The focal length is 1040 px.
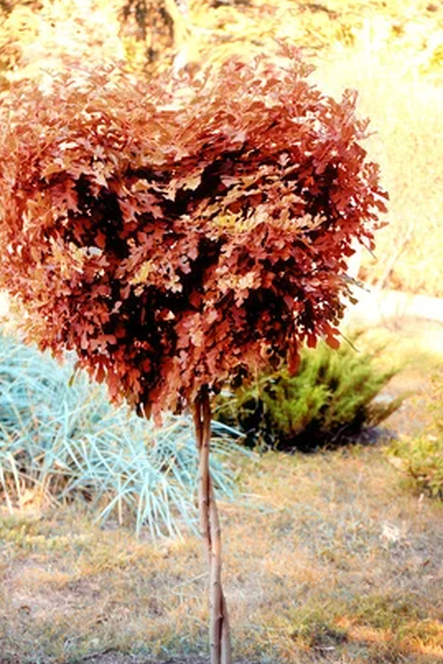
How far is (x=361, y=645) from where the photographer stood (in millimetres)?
3889

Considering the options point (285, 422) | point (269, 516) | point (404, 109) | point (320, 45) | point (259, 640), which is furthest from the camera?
point (320, 45)

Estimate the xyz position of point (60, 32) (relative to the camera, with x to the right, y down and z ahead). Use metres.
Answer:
(-2.51, -4.65, 16.21)

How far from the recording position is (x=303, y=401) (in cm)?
691

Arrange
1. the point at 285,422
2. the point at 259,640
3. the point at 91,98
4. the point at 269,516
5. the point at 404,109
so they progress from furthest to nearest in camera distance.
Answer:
1. the point at 404,109
2. the point at 285,422
3. the point at 269,516
4. the point at 259,640
5. the point at 91,98

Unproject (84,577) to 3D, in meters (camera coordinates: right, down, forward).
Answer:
(-0.61, 1.09, 4.59)

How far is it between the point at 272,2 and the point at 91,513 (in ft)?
49.3

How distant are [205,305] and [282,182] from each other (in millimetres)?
375

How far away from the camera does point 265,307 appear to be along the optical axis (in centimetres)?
278

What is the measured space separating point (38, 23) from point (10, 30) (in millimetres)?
622

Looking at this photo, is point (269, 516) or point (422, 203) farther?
point (422, 203)

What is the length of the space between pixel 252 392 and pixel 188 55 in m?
12.9

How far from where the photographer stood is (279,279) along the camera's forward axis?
8.93ft

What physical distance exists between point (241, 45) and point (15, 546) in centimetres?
1470

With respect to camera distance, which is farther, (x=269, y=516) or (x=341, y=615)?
(x=269, y=516)

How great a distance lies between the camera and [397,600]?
4.35m

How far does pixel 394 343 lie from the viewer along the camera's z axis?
1122 centimetres

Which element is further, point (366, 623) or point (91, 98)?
point (366, 623)

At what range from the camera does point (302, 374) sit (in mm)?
7177

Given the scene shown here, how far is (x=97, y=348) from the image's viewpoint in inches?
112

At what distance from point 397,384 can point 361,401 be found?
2432 millimetres

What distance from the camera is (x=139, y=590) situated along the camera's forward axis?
14.5 ft

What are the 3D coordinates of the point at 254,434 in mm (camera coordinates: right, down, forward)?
(227, 704, 7182)
